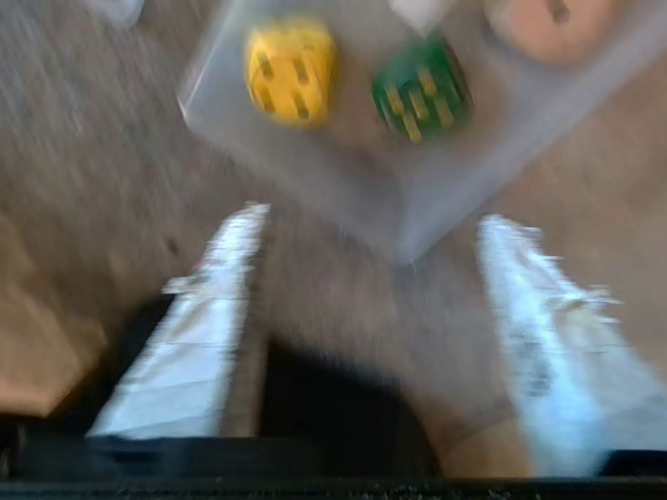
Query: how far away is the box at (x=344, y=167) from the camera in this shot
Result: 377 millimeters
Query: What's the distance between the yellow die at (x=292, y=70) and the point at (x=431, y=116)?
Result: 93 millimeters
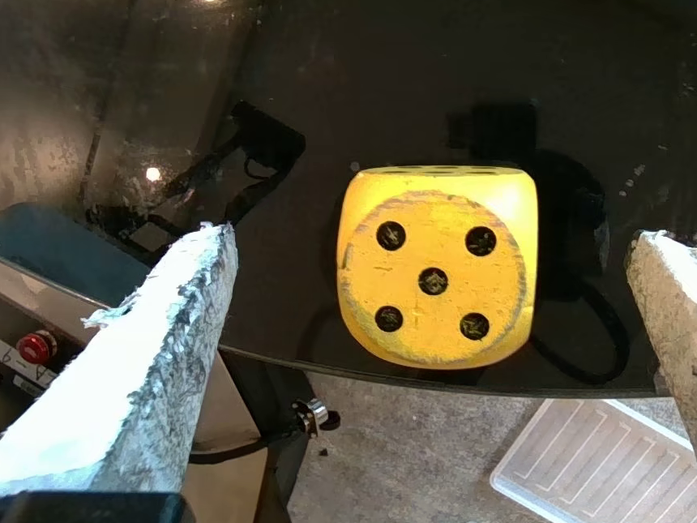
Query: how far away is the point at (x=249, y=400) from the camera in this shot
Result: 495 millimeters
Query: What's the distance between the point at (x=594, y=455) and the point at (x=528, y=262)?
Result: 594 millimeters
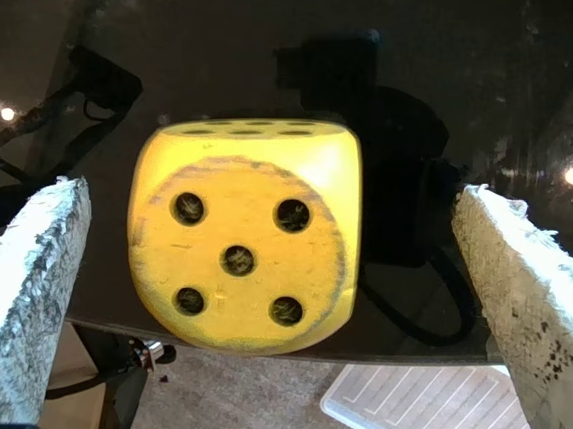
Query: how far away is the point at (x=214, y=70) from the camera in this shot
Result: 150 millimeters
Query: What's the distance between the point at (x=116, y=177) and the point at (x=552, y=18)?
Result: 140 millimeters
